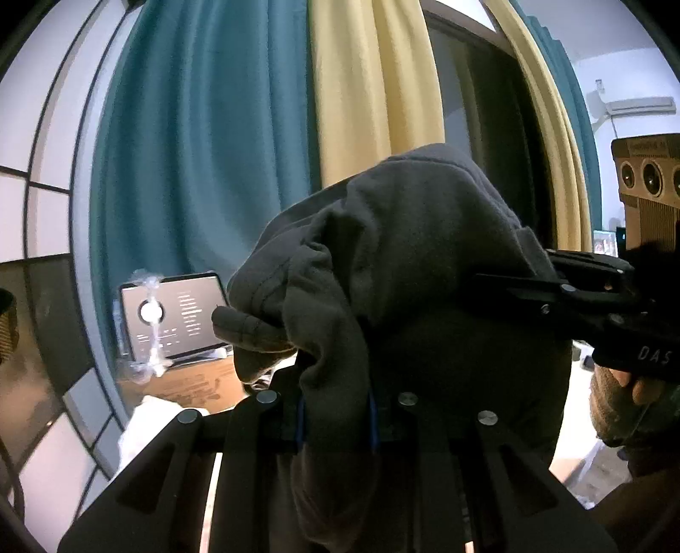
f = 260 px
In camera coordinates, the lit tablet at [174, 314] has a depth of 41.3 cm.
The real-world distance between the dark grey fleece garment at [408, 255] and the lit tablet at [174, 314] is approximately 46.2 cm.
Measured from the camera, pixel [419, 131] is 57.5 cm away.
